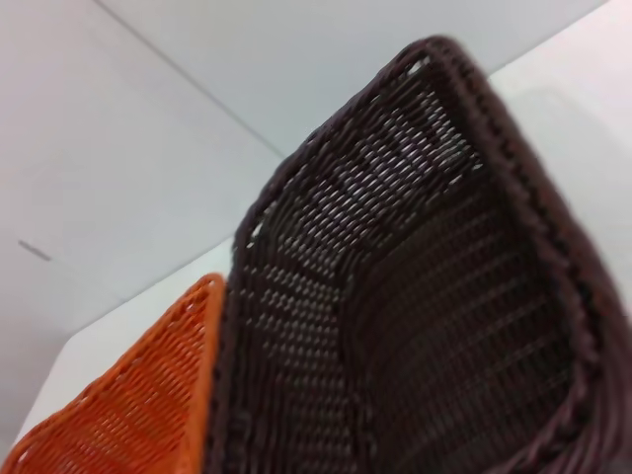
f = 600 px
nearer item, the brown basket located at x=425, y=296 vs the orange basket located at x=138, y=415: The brown basket
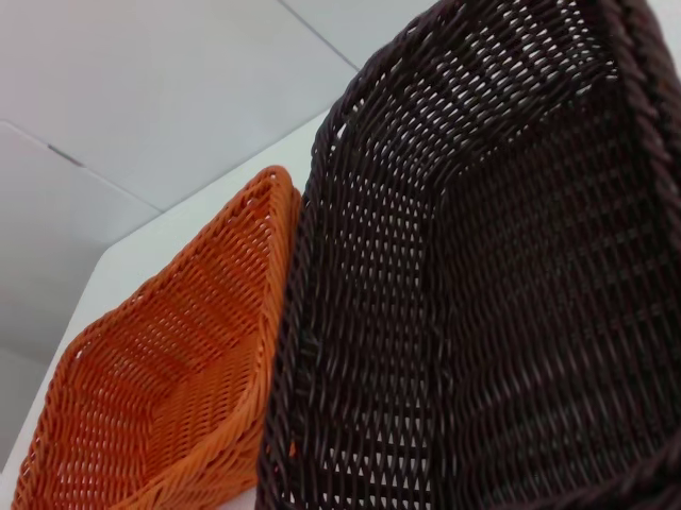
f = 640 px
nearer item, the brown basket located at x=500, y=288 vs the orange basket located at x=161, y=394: The brown basket
